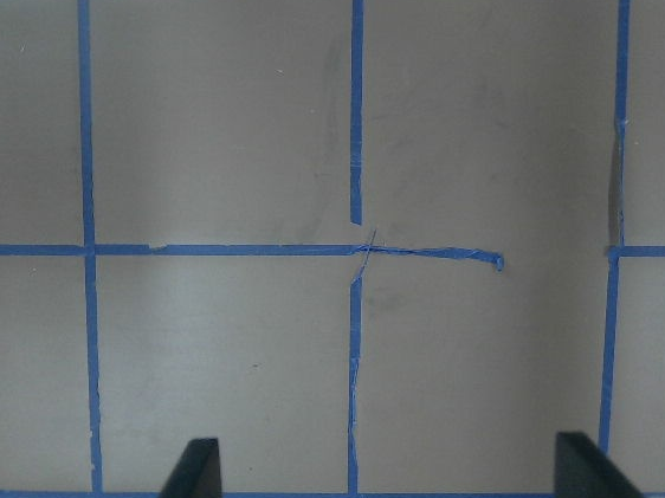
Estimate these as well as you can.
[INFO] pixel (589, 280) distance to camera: 19.7 inches
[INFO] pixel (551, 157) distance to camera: 19.3 inches
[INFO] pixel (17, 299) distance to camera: 20.2 inches
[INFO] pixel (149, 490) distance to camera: 20.8 inches
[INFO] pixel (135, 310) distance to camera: 20.1 inches
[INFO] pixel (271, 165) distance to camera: 19.5 inches
